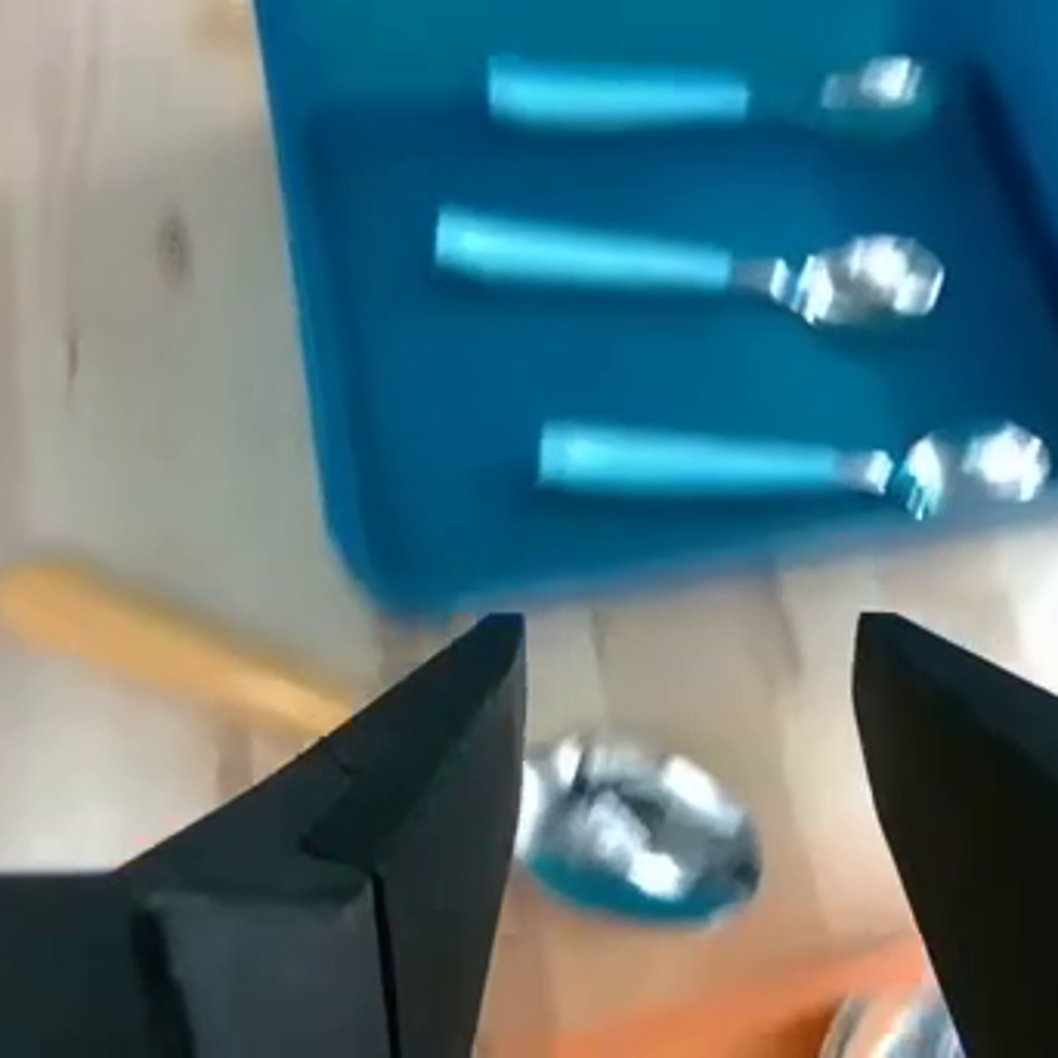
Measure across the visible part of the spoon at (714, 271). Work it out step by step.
Actual size ≈ 15.5 cm
Endpoints: (434, 251), (937, 287)
Size in the image = √((937 − 434)² + (287 − 251)²) = 504 px
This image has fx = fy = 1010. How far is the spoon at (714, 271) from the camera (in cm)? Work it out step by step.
Depth = focal length × actual size / size in the image = 1010 × 15.5 / 504 = 31.1 cm
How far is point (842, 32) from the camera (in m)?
0.334
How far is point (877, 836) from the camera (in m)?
0.269
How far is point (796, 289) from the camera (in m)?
0.317
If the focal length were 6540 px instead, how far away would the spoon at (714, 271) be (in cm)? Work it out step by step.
Depth = focal length × actual size / size in the image = 6540 × 15.5 / 504 = 201.1 cm
